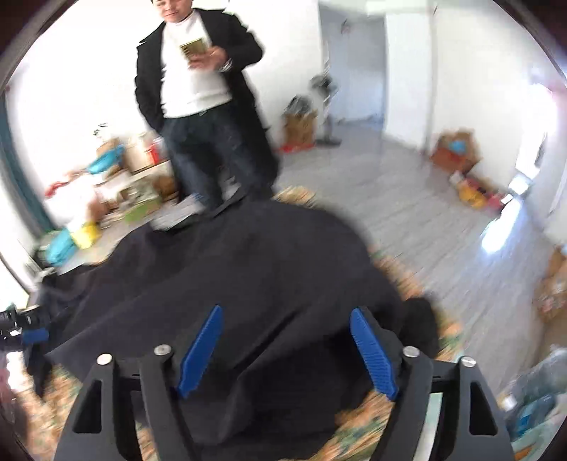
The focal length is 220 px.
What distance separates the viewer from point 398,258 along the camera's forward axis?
1272 millimetres

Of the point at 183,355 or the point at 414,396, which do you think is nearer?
the point at 414,396

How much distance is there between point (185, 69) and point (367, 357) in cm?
84.4

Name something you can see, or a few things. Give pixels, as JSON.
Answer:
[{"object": "grey plank floor", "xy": [372, 188]}, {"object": "long dark coat", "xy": [251, 112]}, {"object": "sunflower-print cloth", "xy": [354, 433]}, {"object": "large black garment", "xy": [241, 284]}]

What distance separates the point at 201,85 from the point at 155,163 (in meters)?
1.39

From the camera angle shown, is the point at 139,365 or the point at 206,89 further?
the point at 206,89

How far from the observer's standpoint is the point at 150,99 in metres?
0.57

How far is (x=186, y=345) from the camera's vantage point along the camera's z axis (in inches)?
2.88

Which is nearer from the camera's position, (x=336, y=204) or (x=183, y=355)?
(x=183, y=355)

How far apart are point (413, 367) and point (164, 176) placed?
2074 mm

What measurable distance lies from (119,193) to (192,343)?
2096 mm

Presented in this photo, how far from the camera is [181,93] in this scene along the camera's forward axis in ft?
1.85

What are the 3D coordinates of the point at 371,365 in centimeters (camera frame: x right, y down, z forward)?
(3.6, 5.1, 7.8)

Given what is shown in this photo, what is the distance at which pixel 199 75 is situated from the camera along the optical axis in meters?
0.54

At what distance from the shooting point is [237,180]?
91.0 centimetres

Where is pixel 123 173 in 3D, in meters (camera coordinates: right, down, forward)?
(-1.412, -0.605, 1.463)

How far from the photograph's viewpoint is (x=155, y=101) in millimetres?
580

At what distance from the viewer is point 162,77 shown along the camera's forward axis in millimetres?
524
